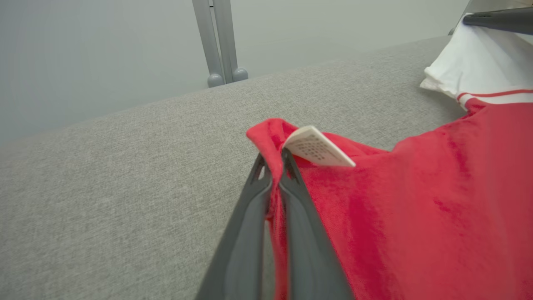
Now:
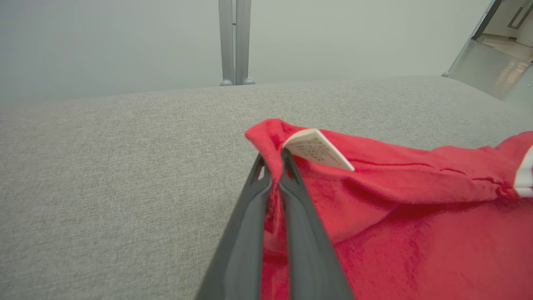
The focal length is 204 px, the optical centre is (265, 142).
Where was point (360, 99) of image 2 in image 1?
[386, 82]
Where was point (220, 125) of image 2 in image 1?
[212, 153]
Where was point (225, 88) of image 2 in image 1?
[212, 93]
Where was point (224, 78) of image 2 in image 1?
[210, 72]
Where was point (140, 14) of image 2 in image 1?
[96, 11]
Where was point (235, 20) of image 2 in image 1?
[212, 3]
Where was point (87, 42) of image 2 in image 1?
[42, 55]
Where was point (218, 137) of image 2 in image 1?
[212, 175]
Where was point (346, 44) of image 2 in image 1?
[344, 12]
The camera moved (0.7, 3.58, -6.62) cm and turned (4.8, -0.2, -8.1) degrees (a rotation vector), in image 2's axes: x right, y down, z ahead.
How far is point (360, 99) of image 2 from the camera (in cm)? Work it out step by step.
Match in image 1: (386, 82)
Lens distortion: small
Without the rotation = (386, 82) rotated by (-4.8, 0.2, 8.1) degrees = (391, 117)
Disparity in x = 391 − 360 = 31 px
Pixels from centre = 391 − 265 = 126 px
Depth = (focal length × move right − pixels from centre × move ahead) ÷ disparity = (204 × 0.7 − 126 × (-6.62)) ÷ 31 = (142.8 − (-834.12)) ÷ 31 = 976.92 ÷ 31 = 31.5 cm
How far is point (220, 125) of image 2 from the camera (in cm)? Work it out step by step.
Match in image 1: (212, 153)
Lens distortion: small
Without the rotation = (212, 153) rotated by (-4.8, 0.2, 8.1) degrees = (210, 163)
Disparity in y = 163 − 125 = 38 px
Pixels from centre = 163 − 142 = 21 px
Depth = (focal length × move down − pixels from centre × move ahead) ÷ disparity = (204 × 3.58 − 21 × (-6.62)) ÷ 38 = (730.32 − (-139.02)) ÷ 38 = 869.34 ÷ 38 = 22.9 cm
